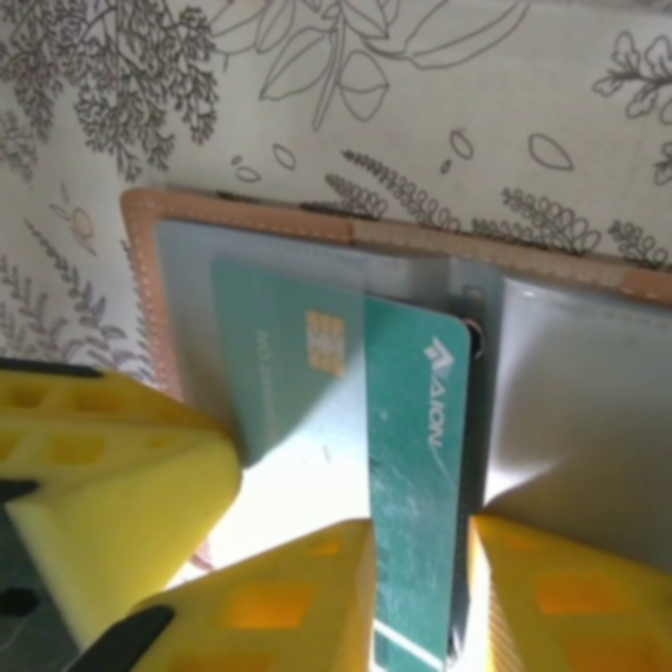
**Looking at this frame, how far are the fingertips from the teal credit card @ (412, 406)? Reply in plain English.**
My estimate: 2.5 centimetres.

